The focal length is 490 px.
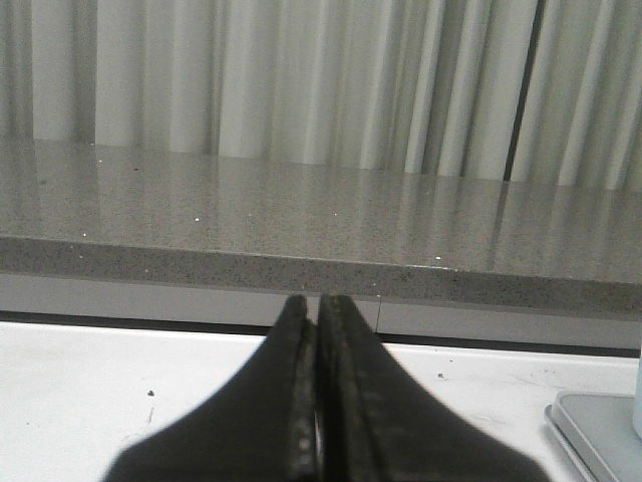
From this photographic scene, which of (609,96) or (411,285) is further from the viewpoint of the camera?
(609,96)

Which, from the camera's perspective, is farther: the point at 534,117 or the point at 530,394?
the point at 534,117

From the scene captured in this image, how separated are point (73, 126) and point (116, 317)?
0.628m

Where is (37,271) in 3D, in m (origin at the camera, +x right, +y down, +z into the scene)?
(-0.300, 0.056, 0.525)

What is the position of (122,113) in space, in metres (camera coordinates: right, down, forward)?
(-0.404, -0.212, 1.005)

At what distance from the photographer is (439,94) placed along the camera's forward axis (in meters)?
1.004

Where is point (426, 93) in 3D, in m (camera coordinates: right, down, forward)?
(0.207, -0.246, 0.974)

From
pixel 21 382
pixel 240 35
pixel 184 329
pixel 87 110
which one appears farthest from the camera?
pixel 87 110

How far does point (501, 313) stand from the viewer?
0.568m

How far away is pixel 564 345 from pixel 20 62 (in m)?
1.069

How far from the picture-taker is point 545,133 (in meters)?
1.012

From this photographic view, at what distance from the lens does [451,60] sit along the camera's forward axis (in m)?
0.988

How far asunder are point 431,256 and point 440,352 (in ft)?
0.354

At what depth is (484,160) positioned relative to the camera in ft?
3.375

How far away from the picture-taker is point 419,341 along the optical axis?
57.5 centimetres

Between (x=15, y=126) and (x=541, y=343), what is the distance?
1.035 meters

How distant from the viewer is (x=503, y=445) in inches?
2.47

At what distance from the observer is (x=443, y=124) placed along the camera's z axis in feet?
3.343

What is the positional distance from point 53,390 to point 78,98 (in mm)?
760

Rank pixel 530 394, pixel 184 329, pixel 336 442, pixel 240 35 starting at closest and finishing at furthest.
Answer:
pixel 336 442 < pixel 530 394 < pixel 184 329 < pixel 240 35

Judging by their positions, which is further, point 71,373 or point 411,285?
point 411,285

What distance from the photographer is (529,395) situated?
49.0 cm

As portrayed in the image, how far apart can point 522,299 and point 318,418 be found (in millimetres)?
508
